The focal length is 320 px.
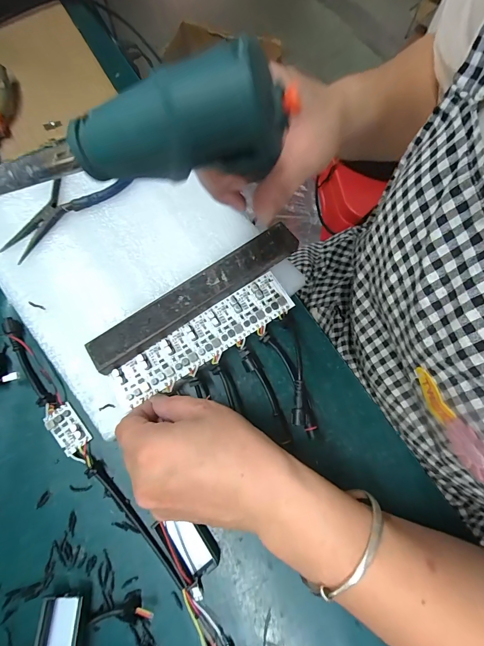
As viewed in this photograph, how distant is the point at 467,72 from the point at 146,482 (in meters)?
0.289

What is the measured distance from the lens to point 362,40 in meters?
1.506

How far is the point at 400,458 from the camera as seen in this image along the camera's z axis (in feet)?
0.885

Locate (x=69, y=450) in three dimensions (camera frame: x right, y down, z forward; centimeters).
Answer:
(-14.6, 10.7, 26.9)

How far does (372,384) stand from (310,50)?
67.21 inches

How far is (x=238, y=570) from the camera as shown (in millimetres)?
250

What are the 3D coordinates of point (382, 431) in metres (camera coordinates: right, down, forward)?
(0.123, 0.095, 0.281)

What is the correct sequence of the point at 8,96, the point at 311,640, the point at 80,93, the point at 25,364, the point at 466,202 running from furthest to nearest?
the point at 80,93 > the point at 8,96 > the point at 25,364 > the point at 311,640 > the point at 466,202

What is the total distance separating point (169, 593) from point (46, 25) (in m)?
0.647

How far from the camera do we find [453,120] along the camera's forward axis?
18.0cm

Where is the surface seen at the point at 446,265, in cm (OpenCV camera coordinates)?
(11.0, -3.1, 17.2)

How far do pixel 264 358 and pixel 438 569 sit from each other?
18.1cm

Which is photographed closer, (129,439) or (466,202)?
(466,202)

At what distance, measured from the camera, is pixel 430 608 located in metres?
0.166

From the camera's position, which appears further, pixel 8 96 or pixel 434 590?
pixel 8 96

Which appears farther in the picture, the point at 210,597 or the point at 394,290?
the point at 210,597

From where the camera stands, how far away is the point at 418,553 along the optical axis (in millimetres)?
181

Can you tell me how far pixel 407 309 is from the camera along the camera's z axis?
0.200m

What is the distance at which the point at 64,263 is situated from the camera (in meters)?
0.299

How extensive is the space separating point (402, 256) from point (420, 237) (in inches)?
0.64

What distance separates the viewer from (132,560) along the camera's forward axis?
25.0cm

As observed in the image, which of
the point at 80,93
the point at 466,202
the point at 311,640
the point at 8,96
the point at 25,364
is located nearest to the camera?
the point at 466,202

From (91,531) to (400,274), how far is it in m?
0.303
